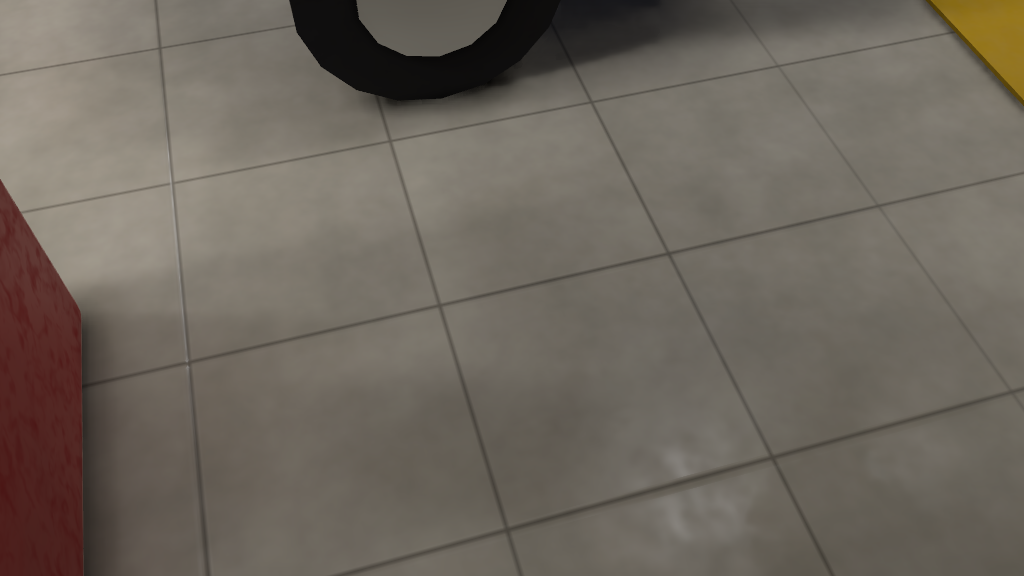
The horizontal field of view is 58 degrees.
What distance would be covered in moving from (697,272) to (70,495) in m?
1.00

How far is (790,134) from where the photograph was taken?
176.3cm

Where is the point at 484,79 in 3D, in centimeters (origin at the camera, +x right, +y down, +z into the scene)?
(-5.4, -40.6, 181.5)

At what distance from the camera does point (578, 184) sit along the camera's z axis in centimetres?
168.1

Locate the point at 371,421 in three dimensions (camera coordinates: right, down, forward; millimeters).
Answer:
(-209, 198, 1382)

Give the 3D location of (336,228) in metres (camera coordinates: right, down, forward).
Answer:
(-0.304, -0.103, 1.614)

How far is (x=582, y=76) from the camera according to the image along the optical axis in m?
1.86

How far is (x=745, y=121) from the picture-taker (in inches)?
70.26

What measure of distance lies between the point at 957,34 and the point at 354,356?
142.2cm

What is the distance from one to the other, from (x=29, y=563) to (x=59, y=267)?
65.4 cm

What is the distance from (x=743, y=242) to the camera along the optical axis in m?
1.60

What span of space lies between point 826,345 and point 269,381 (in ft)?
2.85

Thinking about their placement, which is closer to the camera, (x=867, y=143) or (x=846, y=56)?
(x=867, y=143)

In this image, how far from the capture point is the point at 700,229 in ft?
5.30

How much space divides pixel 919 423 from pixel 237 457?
1004mm

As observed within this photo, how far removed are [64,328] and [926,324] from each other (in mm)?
1327

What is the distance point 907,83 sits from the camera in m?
1.85

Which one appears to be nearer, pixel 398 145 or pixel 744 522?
pixel 744 522

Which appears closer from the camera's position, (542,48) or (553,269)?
(553,269)

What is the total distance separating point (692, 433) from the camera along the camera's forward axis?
1372mm

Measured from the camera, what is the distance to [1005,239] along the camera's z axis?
1.60 meters

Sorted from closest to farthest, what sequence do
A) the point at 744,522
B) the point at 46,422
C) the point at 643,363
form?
the point at 46,422 < the point at 744,522 < the point at 643,363

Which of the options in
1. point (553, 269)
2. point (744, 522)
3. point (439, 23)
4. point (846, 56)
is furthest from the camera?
point (846, 56)
